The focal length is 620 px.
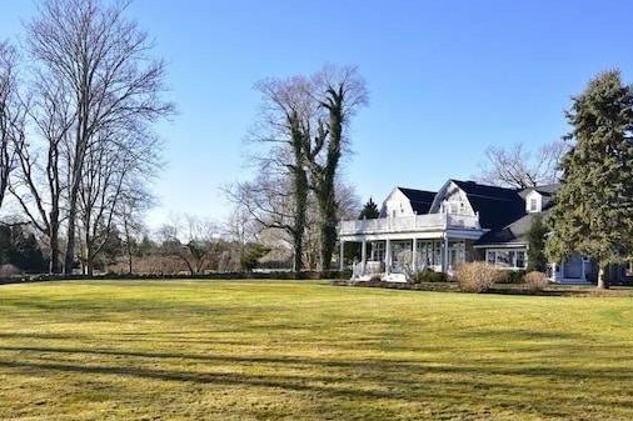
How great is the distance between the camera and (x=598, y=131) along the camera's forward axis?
1079 inches

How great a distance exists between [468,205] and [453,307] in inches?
1028

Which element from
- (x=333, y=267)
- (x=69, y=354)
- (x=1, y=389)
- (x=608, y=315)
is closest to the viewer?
(x=1, y=389)

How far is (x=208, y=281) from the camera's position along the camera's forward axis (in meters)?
29.4

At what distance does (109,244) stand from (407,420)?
172 feet

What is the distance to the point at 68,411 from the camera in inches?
212

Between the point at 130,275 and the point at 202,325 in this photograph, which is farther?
the point at 130,275

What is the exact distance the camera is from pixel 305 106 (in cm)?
4707

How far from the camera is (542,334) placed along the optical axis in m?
10.7

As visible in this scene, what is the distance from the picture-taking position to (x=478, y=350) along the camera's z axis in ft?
28.6

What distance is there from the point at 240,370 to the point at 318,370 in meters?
0.91

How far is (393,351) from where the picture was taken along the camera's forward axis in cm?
860

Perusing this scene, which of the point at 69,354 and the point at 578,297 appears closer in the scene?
the point at 69,354

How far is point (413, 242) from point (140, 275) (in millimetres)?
16954

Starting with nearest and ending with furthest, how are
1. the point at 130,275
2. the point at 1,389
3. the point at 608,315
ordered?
1. the point at 1,389
2. the point at 608,315
3. the point at 130,275

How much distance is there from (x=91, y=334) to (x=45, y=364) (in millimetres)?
2803

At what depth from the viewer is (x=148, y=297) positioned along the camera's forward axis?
1807 centimetres

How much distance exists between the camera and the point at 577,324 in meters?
12.0

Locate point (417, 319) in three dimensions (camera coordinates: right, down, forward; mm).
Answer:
(2080, 2251, 12677)

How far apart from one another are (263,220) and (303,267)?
5399mm

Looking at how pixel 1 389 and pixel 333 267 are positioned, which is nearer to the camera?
pixel 1 389

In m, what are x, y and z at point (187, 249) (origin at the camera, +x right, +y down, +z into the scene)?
(-12.32, 3.70, 58.35)

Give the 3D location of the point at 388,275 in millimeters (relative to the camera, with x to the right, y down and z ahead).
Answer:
(4120, 3737, 35227)
